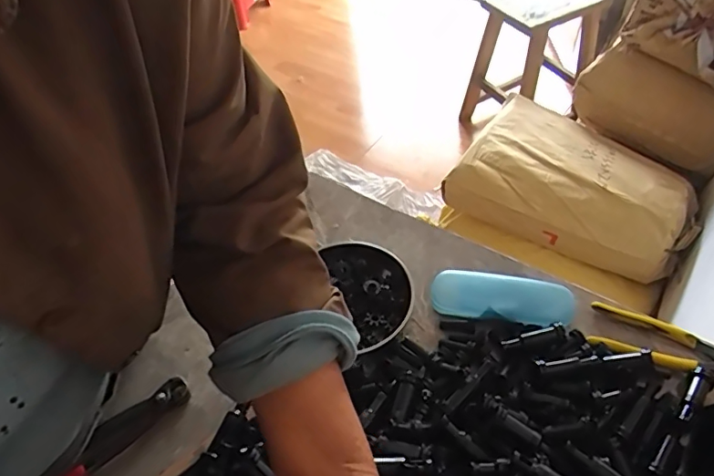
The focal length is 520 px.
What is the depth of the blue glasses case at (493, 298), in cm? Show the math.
Endpoints: (430, 289), (576, 306)
True size ≈ 15.5 cm
Size in pixels = √((576 - 430)² + (306 - 289)²) = 147 px
Distance = focal length × true size / size in pixels = 520 × 15.5 / 147 = 54.8 cm
